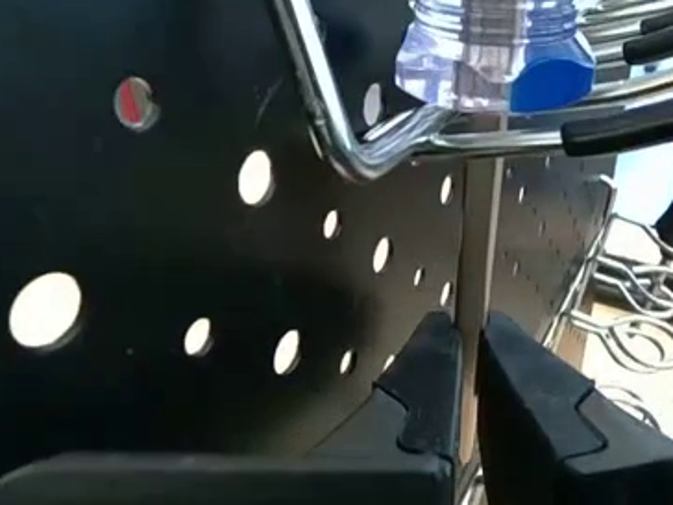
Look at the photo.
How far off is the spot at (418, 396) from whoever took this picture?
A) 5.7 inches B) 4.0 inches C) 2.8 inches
C)
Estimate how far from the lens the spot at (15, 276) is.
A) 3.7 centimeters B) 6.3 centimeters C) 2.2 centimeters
B)
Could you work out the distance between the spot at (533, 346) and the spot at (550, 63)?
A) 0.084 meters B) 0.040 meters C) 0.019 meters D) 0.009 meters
B)
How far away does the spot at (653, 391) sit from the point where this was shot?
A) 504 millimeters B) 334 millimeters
A)
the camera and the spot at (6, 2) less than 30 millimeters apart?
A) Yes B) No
B)
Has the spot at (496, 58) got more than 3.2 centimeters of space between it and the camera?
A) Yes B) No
A)
